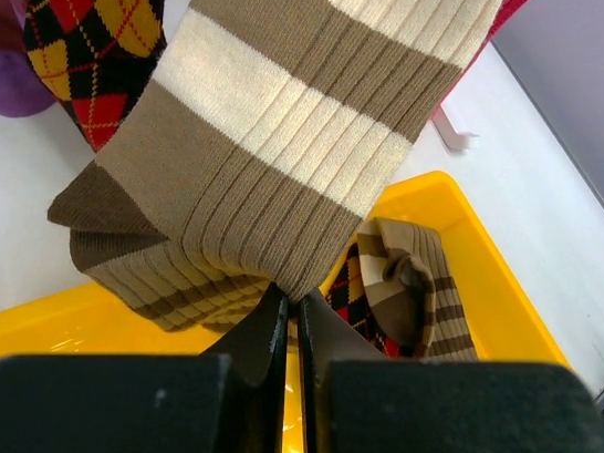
From where the camera sits, does the spot at [187, 106] lie nearer than the spot at [507, 63]?
[1] Yes
[2] No
Answer: [1]
the depth at the spot at [165, 255]?
[1] 1.2 in
[2] 4.9 in
[3] 0.6 in
[4] 2.4 in
Answer: [2]
What is the depth value of the spot at [480, 147]?
[1] 21.6 in
[2] 35.7 in
[3] 13.1 in
Answer: [1]
Next, the distance between the spot at [480, 147] and the spot at [507, 63].
[1] 19.1 in
[2] 35.4 in
[3] 10.2 in
Answer: [3]
camera to the spot at [224, 140] distance pls
[1] 0.7 in
[2] 2.3 in
[3] 4.3 in
[4] 1.2 in
Answer: [3]
The spot at [282, 224] is less than 9.5 in from camera, true?
[1] No
[2] Yes
Answer: [2]
